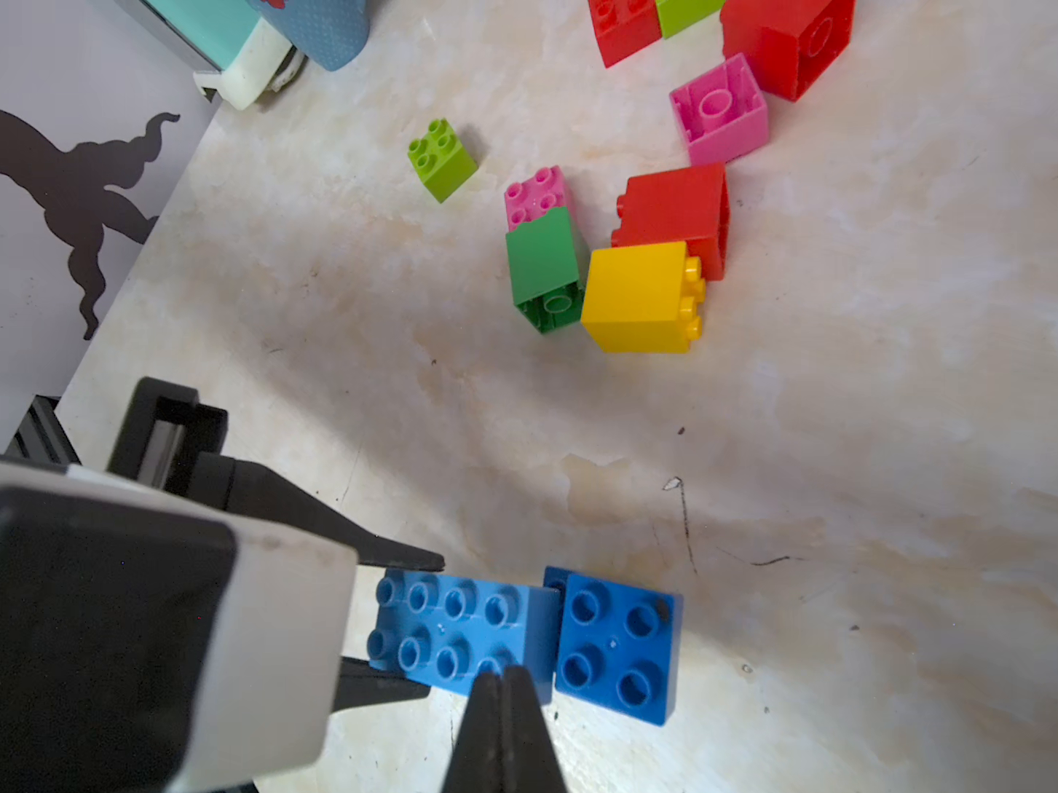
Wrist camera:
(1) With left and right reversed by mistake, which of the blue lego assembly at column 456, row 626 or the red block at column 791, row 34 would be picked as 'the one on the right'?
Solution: the blue lego assembly
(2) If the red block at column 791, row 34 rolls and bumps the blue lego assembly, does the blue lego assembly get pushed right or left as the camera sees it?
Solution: left
